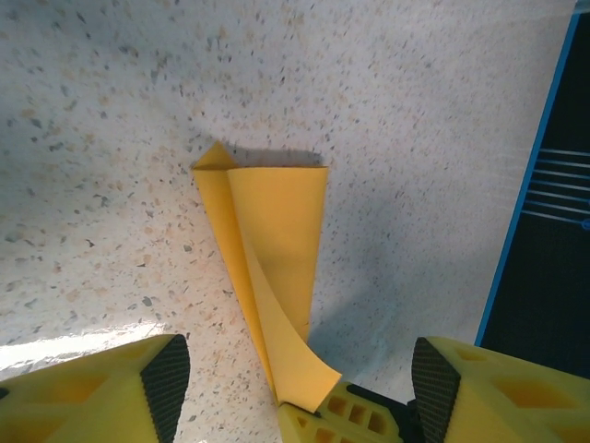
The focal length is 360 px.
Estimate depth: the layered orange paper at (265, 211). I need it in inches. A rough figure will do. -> About 7 inches.
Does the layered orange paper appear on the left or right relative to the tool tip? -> Left.
